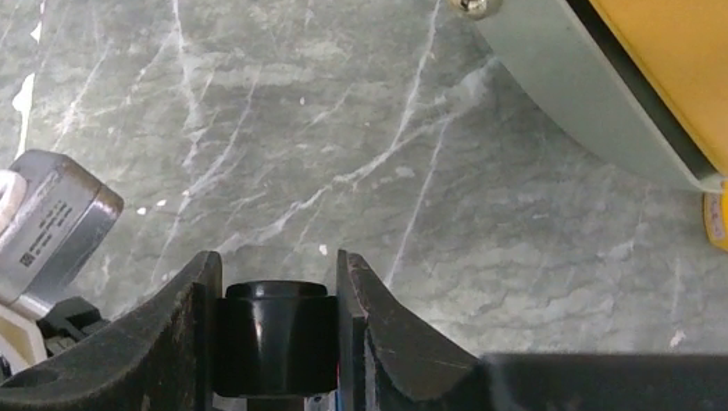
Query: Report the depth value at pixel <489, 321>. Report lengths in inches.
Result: 11.3 in
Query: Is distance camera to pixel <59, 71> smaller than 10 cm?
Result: Nope
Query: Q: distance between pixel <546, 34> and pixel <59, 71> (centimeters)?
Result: 24.2 cm
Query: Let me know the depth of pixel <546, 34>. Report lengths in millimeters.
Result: 229 mm
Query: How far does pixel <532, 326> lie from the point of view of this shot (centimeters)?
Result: 28.7 cm
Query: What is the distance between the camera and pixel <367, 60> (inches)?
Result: 12.0 in
